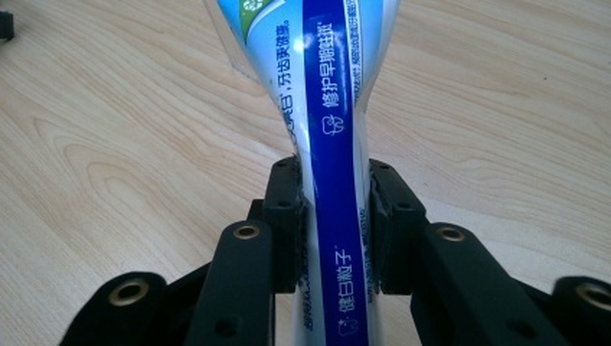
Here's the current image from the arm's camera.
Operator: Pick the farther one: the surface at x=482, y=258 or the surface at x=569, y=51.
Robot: surface at x=569, y=51
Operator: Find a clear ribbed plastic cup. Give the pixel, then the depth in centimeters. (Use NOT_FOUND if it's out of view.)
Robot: NOT_FOUND
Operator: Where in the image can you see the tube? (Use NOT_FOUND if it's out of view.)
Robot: x=332, y=108
